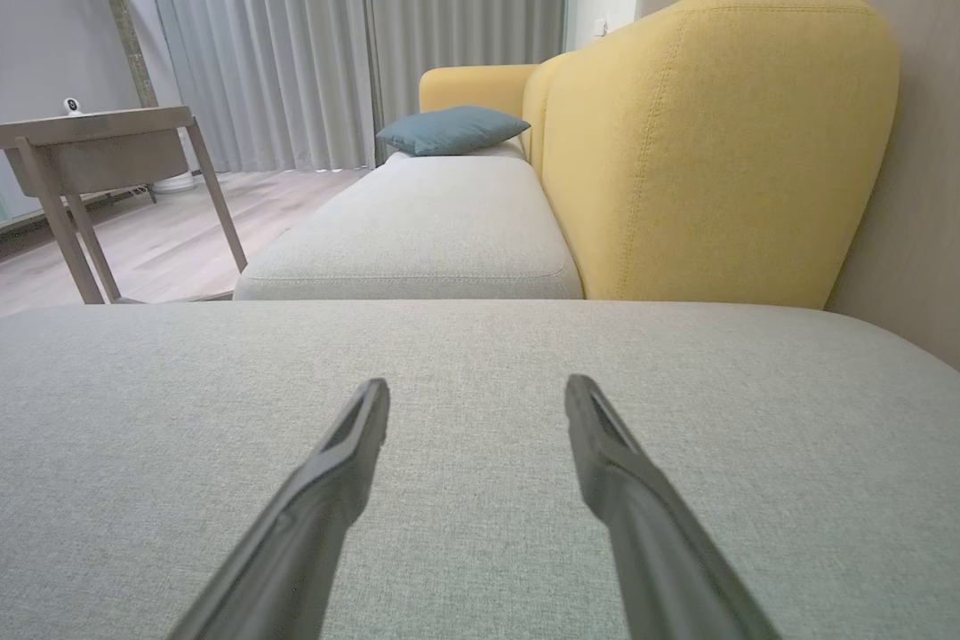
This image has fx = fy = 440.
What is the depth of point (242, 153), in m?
3.74
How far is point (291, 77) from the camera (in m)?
3.42
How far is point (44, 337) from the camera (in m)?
0.44
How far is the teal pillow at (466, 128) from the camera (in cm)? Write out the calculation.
Actual size ≈ 54.4 cm
Edge pixels: (387, 143), (519, 119)
Apparent size = √((519 - 387)² + (143 - 119)²) = 134 px
Depth = focal length · actual size / apparent size = 440 · 54.4 / 134 = 178.6 cm
